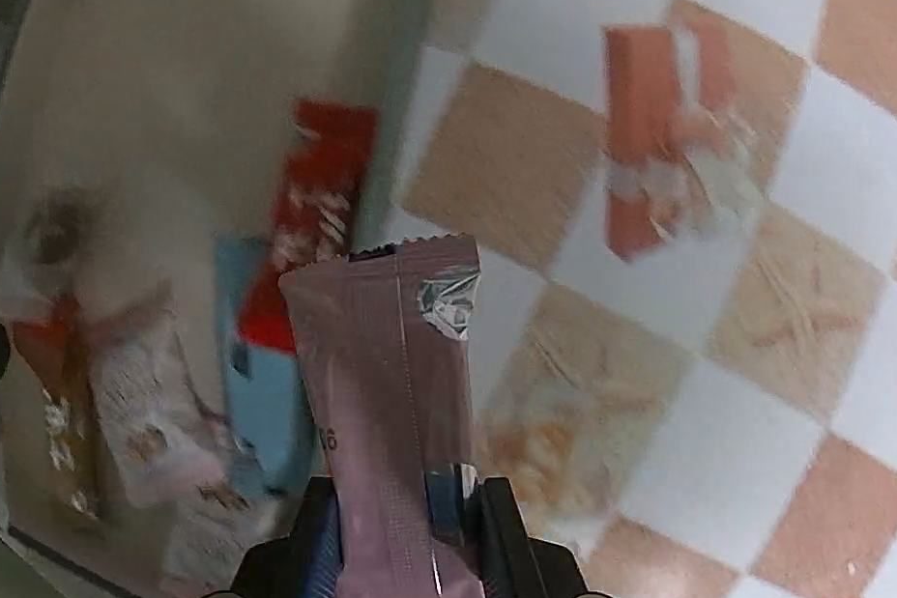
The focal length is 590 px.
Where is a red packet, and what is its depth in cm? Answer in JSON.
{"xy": [326, 168], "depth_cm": 21.2}
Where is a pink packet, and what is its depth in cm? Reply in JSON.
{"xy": [380, 325], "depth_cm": 11.0}
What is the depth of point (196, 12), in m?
0.23
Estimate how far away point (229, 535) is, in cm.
22.7
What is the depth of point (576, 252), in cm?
21.2
